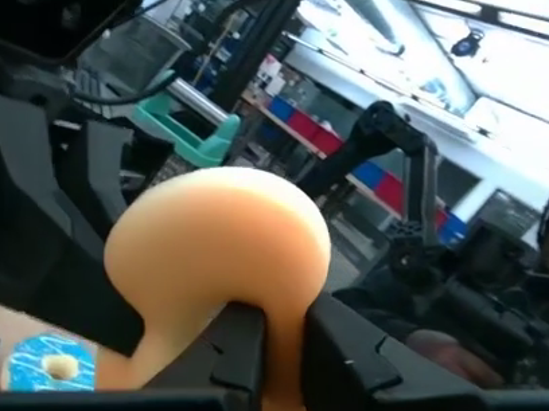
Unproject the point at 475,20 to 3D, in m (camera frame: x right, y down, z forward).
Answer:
(2.032, -1.878, 4.679)

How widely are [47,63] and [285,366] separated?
13.7 centimetres

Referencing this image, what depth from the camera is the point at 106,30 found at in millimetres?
159

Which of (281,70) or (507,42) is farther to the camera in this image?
(281,70)

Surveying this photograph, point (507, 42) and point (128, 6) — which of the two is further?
point (507, 42)

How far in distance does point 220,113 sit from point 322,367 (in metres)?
0.46

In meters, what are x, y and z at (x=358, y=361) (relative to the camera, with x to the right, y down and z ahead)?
(0.013, 0.024, 0.067)

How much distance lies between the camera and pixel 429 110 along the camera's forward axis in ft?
17.66

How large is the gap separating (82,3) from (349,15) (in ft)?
18.79

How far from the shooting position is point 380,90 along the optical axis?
538.0 centimetres

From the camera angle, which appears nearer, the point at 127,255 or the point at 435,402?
the point at 435,402

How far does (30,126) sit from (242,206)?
0.245ft

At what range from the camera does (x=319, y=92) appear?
5343 mm

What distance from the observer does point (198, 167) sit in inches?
19.87

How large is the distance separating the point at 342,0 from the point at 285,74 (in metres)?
1.06

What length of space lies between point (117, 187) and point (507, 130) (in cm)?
574.2

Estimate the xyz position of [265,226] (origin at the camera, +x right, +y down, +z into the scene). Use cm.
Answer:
(-0.2, 0.4, 9.0)

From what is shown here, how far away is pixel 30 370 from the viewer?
1.040 ft

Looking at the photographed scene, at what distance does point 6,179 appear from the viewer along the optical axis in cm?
11.1

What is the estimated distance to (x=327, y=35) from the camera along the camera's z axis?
5478mm

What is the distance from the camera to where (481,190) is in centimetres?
512.0

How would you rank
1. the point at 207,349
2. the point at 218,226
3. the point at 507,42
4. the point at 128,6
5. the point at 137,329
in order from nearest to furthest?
the point at 207,349 < the point at 218,226 < the point at 137,329 < the point at 128,6 < the point at 507,42

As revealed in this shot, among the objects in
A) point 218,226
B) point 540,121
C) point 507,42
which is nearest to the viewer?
point 218,226
